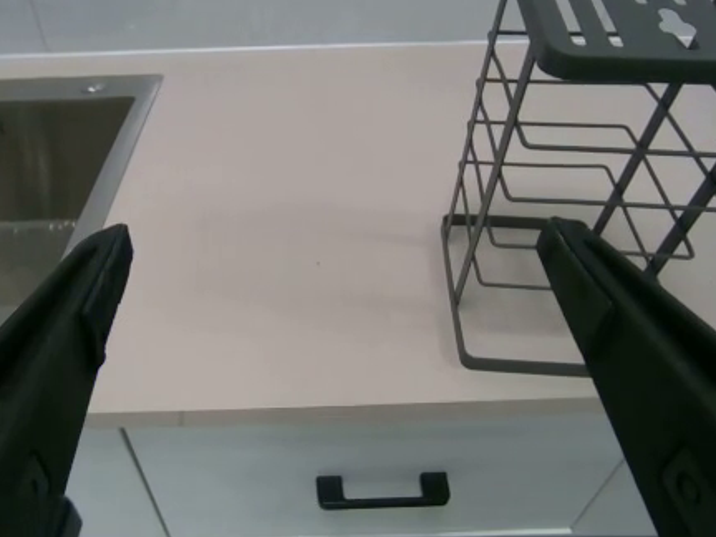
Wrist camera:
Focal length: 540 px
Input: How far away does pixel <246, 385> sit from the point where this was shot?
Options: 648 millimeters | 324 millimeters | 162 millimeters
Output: 324 millimeters
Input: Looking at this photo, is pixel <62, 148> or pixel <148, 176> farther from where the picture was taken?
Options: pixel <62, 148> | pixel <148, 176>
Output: pixel <62, 148>
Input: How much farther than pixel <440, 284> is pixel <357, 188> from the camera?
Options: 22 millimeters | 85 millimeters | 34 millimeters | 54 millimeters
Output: 85 millimeters
